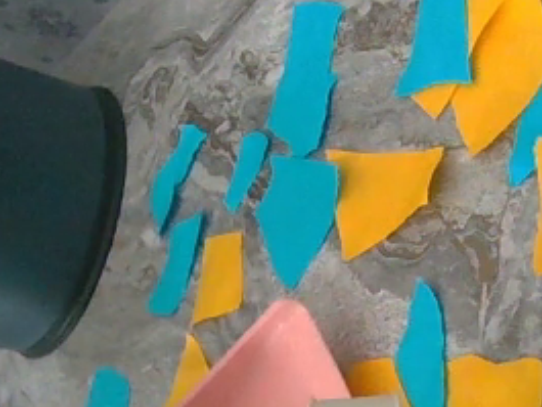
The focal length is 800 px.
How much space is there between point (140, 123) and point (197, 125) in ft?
0.31

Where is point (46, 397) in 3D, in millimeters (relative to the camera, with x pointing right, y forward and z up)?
(-174, 637, -152)

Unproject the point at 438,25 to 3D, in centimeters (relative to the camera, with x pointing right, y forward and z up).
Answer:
(7.7, 36.5, 8.2)

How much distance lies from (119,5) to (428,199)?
1.522 feet

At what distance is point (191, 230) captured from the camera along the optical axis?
511mm

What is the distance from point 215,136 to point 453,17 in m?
0.20

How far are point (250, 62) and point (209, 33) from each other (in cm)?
7.0

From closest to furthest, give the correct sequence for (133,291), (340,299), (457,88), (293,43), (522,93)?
(522,93), (457,88), (340,299), (293,43), (133,291)

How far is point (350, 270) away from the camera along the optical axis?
37.5 cm

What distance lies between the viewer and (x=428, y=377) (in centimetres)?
31.6

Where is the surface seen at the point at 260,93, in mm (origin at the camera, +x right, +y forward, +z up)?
(-5, 485, 66)

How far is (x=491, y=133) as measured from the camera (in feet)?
1.05

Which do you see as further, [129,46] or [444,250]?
[129,46]

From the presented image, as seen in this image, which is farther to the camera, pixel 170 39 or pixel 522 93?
pixel 170 39

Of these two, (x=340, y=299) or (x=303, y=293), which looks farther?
(x=303, y=293)

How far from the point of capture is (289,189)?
429mm

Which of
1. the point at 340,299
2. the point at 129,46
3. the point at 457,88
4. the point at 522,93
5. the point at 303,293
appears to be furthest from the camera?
the point at 129,46

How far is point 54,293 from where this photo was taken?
1.988 ft

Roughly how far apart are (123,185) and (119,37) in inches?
6.00

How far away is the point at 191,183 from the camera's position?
0.53 metres

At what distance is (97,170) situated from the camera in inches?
24.02

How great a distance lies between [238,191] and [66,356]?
0.23 meters

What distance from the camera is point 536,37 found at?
31.3 centimetres
